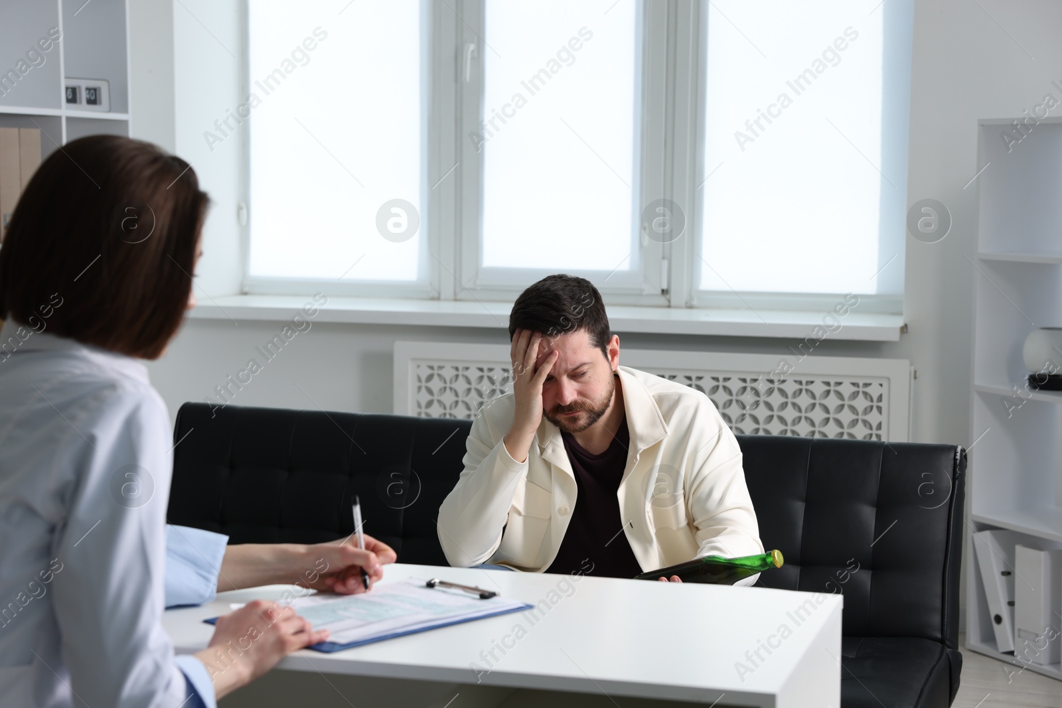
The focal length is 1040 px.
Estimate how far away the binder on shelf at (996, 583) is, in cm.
303.9
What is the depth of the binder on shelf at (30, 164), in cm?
327.1
